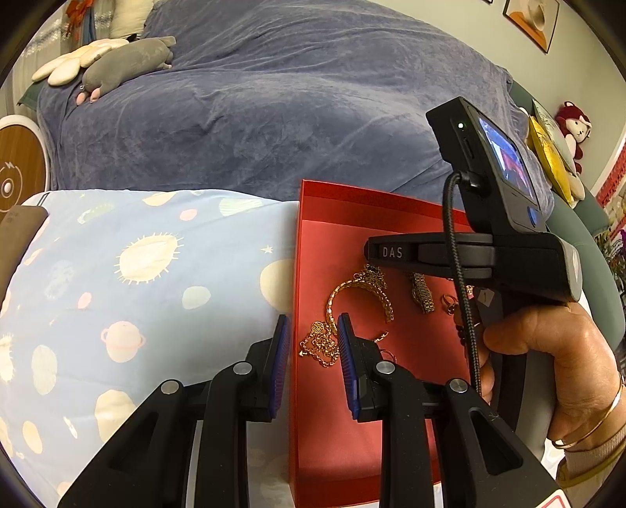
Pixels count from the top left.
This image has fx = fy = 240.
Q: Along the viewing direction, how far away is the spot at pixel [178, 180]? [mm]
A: 630mm
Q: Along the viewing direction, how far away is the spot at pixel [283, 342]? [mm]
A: 102mm
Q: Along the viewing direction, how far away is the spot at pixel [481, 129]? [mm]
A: 87mm
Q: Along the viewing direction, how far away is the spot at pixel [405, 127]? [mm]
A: 576mm
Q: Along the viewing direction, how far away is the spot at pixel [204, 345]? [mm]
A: 152mm
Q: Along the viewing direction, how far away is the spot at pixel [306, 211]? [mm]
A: 235mm
